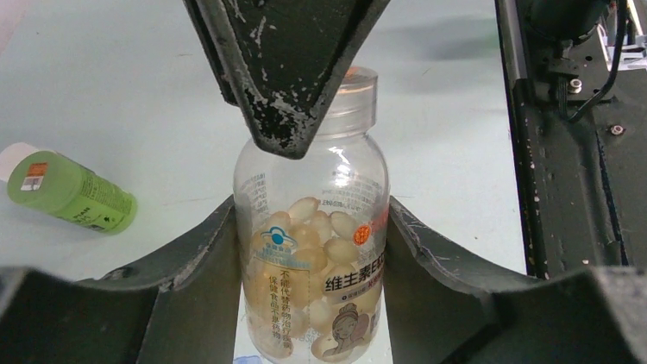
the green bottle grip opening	0.049 m.
